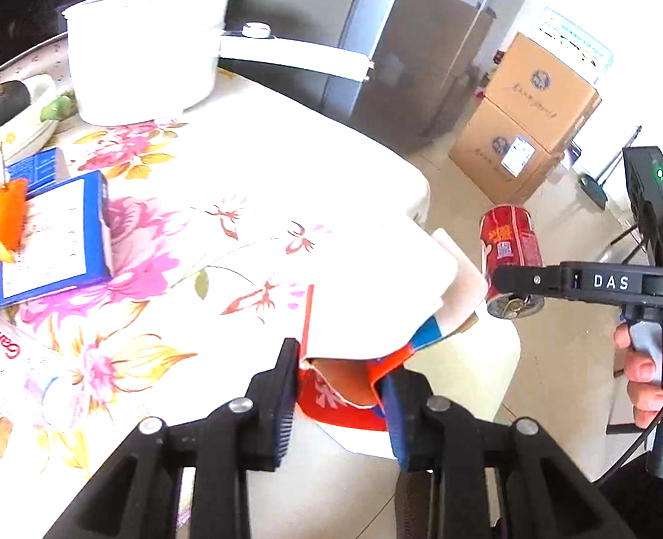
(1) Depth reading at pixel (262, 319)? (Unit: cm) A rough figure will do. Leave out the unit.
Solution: 21
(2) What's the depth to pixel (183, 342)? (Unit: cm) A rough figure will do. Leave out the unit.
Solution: 19
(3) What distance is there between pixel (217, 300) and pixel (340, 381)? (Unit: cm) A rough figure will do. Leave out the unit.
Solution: 14
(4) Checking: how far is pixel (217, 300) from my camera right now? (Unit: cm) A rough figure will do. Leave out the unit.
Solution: 21
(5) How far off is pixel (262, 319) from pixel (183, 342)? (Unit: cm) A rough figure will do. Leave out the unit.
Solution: 6
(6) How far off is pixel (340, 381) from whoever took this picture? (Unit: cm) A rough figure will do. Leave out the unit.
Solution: 10
